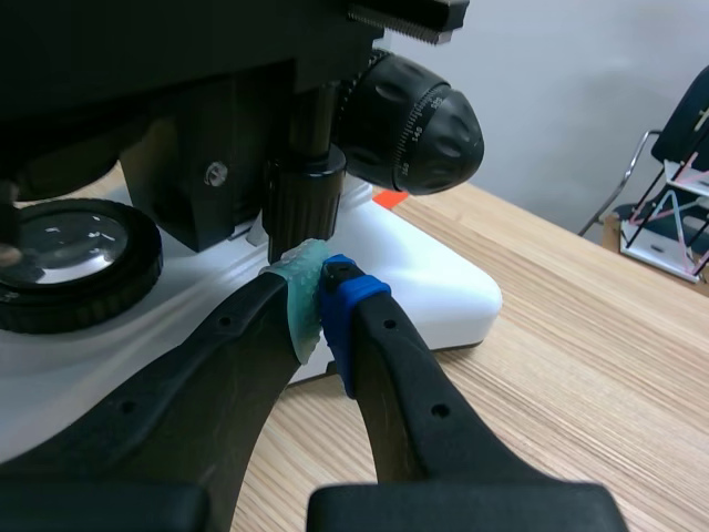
Q: Compute the depth of the small black knob near <302, 191> in camera coordinates.
A: About 14.3 centimeters.
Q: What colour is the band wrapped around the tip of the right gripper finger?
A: Bright blue
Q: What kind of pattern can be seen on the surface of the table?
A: The table has a wood-grain pattern of fine streaks.
Q: Find the distance between the point at <692, 317> and the camera.
A: Close to 33.2 centimeters.
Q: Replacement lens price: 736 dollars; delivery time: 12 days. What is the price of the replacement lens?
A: The replacement lens costs 736 dollars.
Q: what depth is the point at <286, 285> at
A: 10.6 centimeters.
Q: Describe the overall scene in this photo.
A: A gripper with two dark fingers reaches towards a piece of black and white equipment that looks like a microscope, standing on a wooden table. A large black dial with white markings sticks out from its side. In the background there are a plain pale wall and a dark chair with a metal frame.
